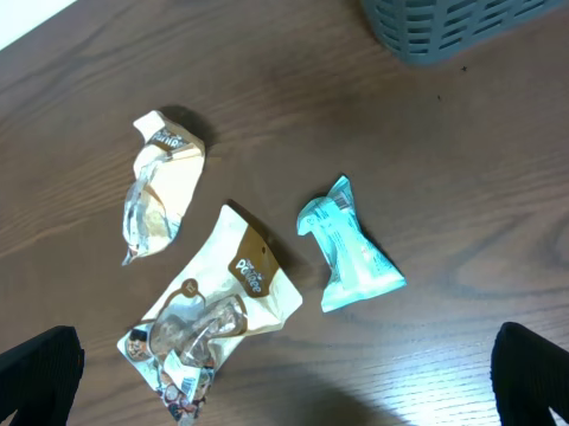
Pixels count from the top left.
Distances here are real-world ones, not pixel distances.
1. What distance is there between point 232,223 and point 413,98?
242mm.
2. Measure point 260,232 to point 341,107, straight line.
173mm.
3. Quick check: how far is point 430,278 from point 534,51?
250mm.
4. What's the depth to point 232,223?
449mm.
